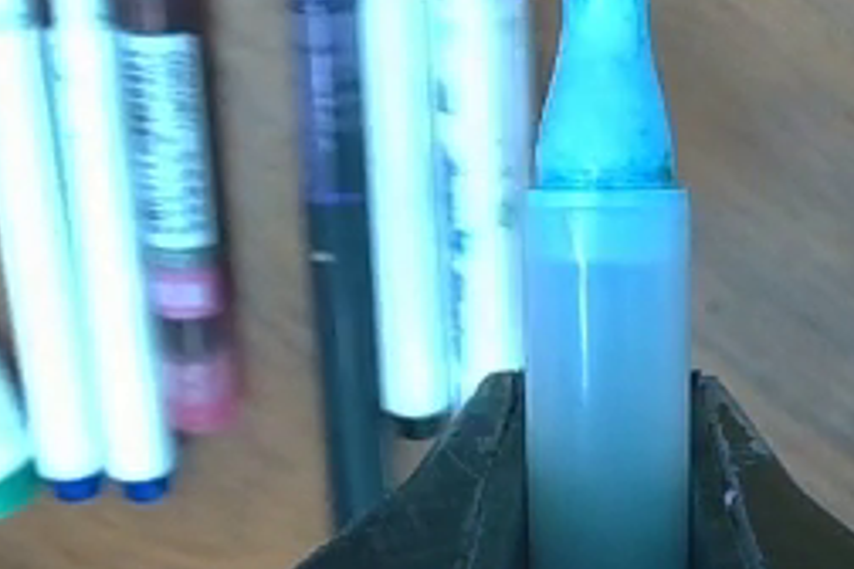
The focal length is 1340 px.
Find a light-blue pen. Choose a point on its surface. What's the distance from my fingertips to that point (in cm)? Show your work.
Where the fingertips would meet: at (610, 401), depth ~ 14.9 cm
Light-blue pen: at (608, 204), depth ~ 11.1 cm
Ahead = object depth - fingertip depth = 11.1 - 14.9 = -3.8 cm
Right of the fingertips ~ 0.0 cm
Down from the fingertips ~ -2.1 cm
Distance = sqrt(ahead**2 + right**2 + down**2) = sqrt((-3.8)**2 + 0.0**2 + (-2.1)**2) = 4.3 cm
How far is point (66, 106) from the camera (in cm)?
17.6
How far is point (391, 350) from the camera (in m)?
0.189
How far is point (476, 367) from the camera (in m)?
0.190
